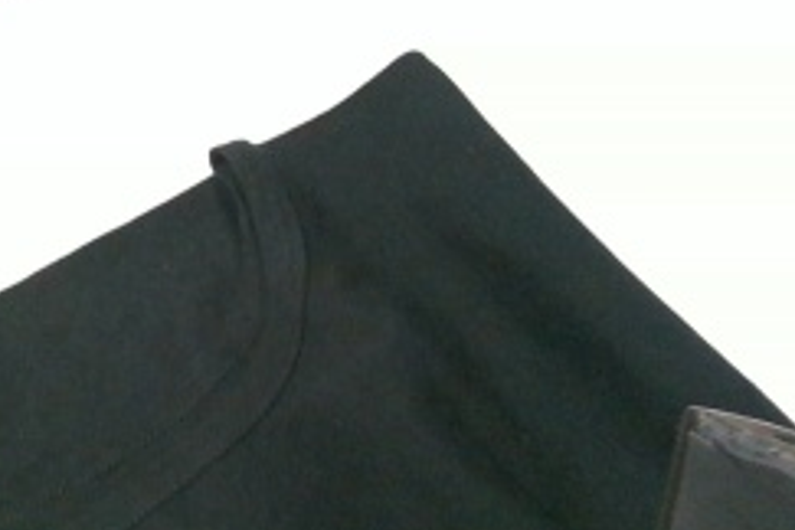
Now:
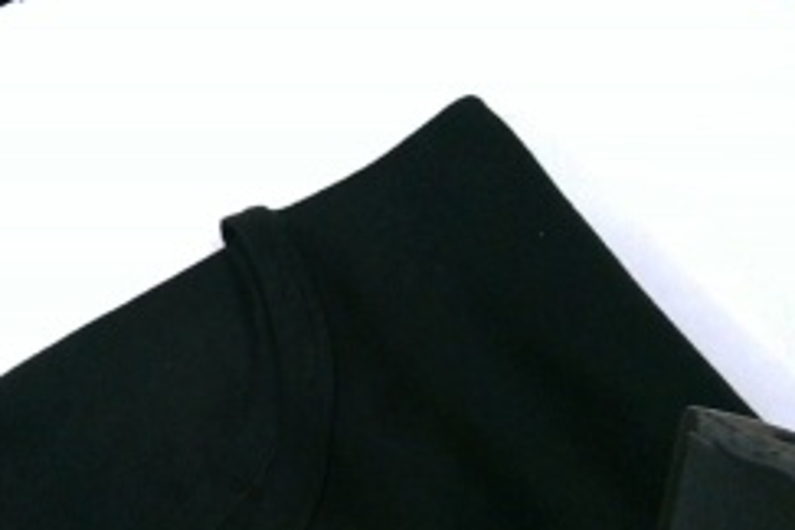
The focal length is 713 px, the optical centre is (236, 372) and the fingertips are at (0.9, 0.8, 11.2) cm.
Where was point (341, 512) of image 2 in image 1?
[317, 371]
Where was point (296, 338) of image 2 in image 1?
[277, 242]
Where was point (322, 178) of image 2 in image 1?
[291, 117]
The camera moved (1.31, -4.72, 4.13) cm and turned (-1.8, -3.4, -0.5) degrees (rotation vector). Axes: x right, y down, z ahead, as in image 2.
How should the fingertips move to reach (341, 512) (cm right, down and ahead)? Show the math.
In image 1: (317, 371)
Lens distortion: small
With the camera's turn undone = (317, 371) rotated by (1.8, 3.4, 0.5) degrees = (360, 349)
Shift in y = 349 - 512 = -163 px
Pixels from centre = 349 - 372 = -23 px
Depth = (focal length * move down - pixels from centre * move ahead) / shift = (713 * (-4.72) - (-23) * 4.13) / (-163) = (-3365.36 - (-94.99)) / (-163) = -3270.37 / (-163) = 20.1 cm
Right of the camera = (x - centre x) * depth / focal length = (341 - 236) * 20.1 / 713 = 3.0 cm
Down from the camera = (y - centre y) * depth / focal length = (512 - 372) * 20.1 / 713 = 3.9 cm
Offset = (right, down, depth) - fingertips = (3.0, 3.9, 20.1) - (0.9, 0.8, 11.2) = (2.1, 3.1, 8.9) cm
If I closed now, would that point be between the fingertips? no
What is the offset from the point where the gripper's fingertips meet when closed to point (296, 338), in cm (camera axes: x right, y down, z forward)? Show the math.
In image 1: (277, 242)
Lens distortion: small
With the camera's turn undone = (277, 242) rotated by (1.8, 3.4, 0.5) degrees = (321, 219)
Shift in y = 219 - 338 = -119 px
Pixels from centre = 219 - 372 = -153 px
Depth = (focal length * move down - pixels from centre * move ahead) / shift = (713 * (-4.72) - (-153) * 4.13) / (-119) = (-3365.36 - (-631.89)) / (-119) = -2733.47 / (-119) = 23.0 cm
Right of the camera = (x - centre x) * depth / focal length = (296 - 236) * 23.0 / 713 = 1.9 cm
Down from the camera = (y - centre y) * depth / focal length = (338 - 372) * 23.0 / 713 = -1.1 cm
Offset = (right, down, depth) - fingertips = (1.9, -1.1, 23.0) - (0.9, 0.8, 11.2) = (1.0, -1.9, 11.8) cm
If I closed now, would that point be between the fingertips? no
